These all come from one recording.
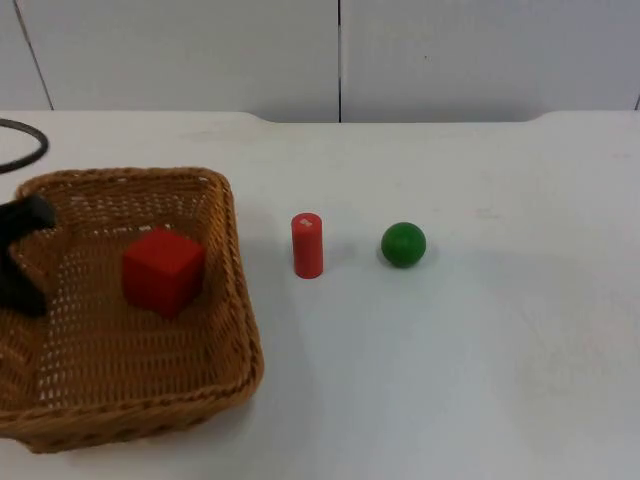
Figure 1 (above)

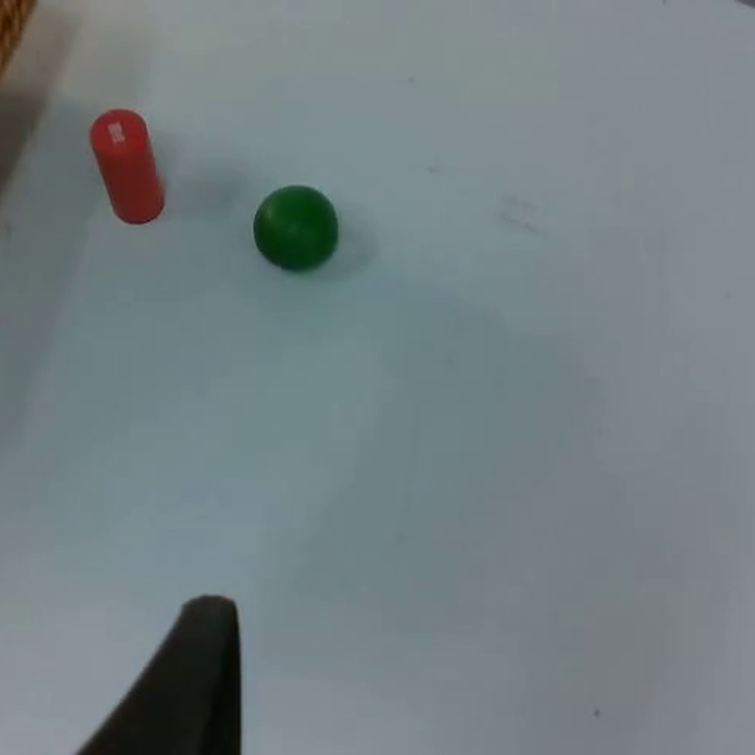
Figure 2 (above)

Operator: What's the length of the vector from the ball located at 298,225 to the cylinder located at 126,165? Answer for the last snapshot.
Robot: About 9.3 cm.
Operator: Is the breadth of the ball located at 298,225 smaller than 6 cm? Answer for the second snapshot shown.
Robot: Yes.
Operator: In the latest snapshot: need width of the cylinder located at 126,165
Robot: About 2.9 cm.
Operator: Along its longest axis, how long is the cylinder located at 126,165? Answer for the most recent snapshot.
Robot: About 6.7 cm.
